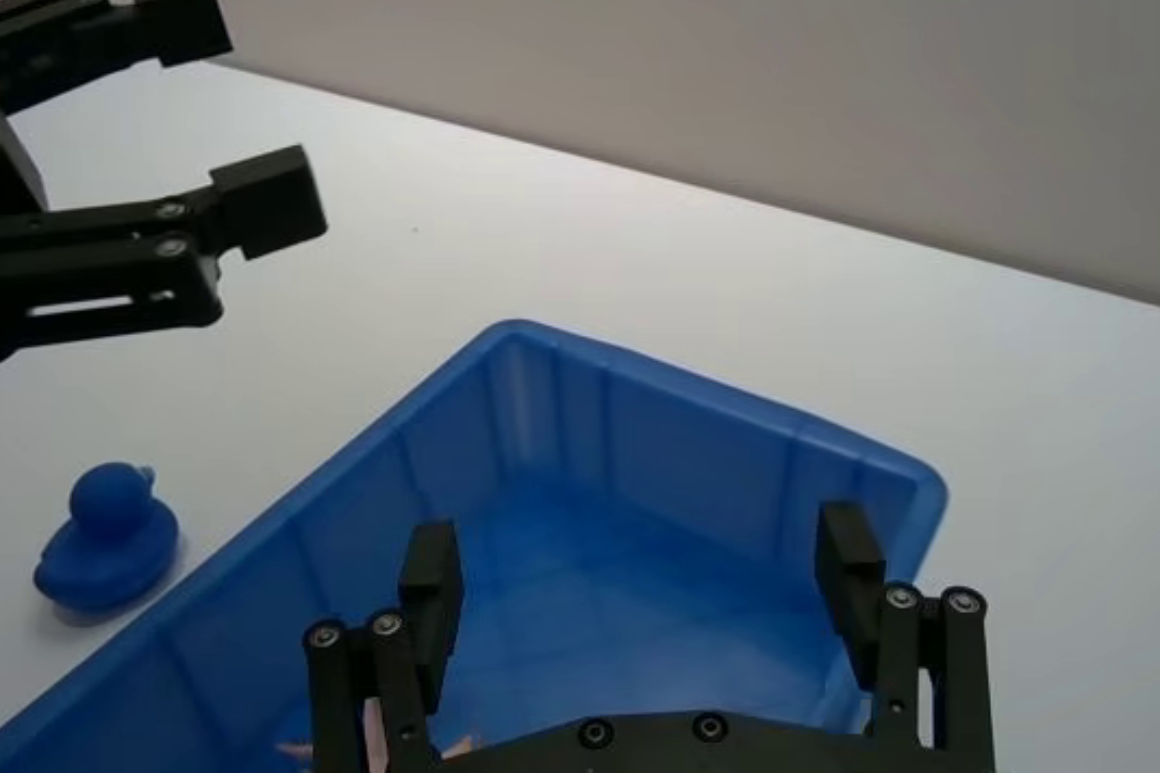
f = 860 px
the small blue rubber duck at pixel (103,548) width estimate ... 0.04 metres
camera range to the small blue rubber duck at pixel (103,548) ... 0.31 metres
